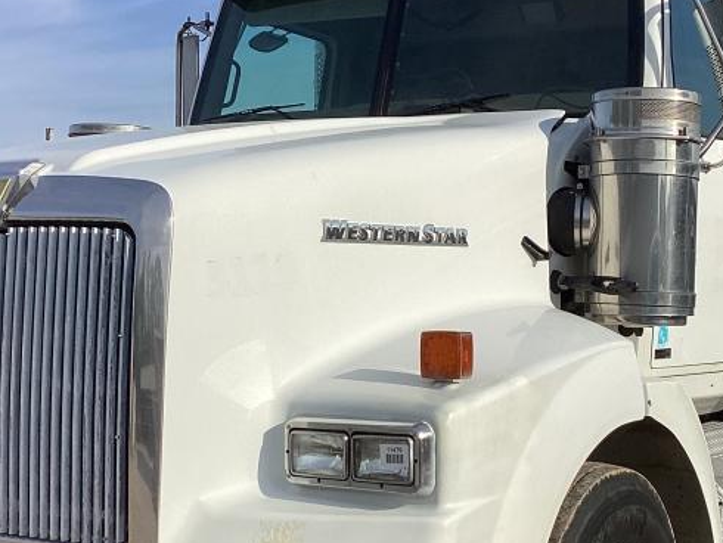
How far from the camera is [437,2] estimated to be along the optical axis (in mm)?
4759

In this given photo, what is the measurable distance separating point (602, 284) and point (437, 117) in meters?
0.85

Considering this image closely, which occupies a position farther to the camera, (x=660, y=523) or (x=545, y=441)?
(x=660, y=523)

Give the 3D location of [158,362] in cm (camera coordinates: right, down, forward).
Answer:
(-46, 21, 291)

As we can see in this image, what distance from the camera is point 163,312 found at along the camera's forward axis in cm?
292

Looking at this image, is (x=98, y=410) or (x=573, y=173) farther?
(x=573, y=173)

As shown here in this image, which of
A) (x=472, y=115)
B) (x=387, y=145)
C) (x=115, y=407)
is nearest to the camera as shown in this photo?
(x=115, y=407)

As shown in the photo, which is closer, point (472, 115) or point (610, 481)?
point (610, 481)

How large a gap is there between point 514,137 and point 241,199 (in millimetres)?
1083

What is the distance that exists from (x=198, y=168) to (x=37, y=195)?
39 cm

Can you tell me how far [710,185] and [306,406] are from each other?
7.47 feet

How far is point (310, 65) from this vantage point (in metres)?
5.04

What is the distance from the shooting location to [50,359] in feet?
10.1

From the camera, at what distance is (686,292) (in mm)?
3972

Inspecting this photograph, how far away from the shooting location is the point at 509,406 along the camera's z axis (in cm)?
301

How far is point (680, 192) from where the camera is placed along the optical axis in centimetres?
392

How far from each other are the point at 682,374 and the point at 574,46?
49.8 inches

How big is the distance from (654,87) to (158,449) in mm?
2122

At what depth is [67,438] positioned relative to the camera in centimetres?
304

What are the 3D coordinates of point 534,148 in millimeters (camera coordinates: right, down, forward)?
(535, -379, 3895)

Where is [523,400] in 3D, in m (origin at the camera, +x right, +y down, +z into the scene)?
(0.39, 0.31, 3.06)

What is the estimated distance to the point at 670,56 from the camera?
453 centimetres

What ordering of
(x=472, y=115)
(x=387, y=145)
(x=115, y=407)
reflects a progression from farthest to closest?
(x=472, y=115) → (x=387, y=145) → (x=115, y=407)
